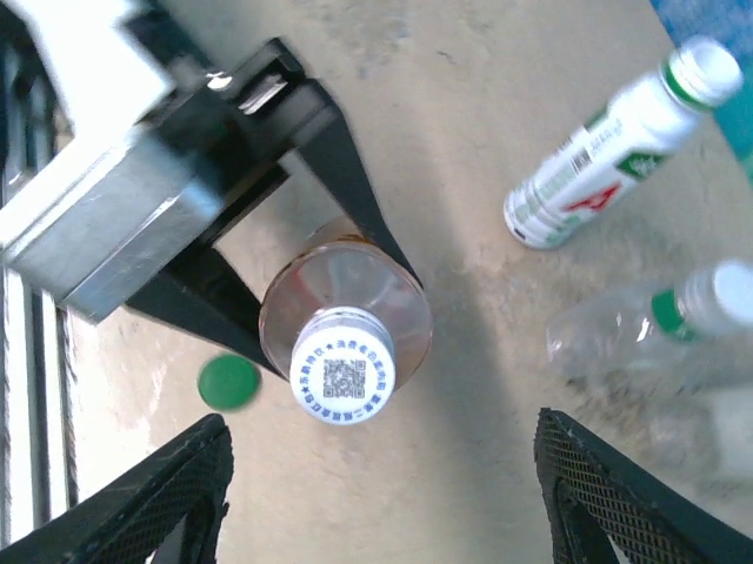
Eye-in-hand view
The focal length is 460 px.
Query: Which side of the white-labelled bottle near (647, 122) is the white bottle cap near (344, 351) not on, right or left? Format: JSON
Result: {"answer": "right"}
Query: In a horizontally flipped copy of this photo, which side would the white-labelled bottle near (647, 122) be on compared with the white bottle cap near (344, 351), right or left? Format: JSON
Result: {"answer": "left"}
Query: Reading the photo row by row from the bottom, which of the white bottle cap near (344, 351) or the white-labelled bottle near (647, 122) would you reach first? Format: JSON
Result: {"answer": "the white bottle cap"}
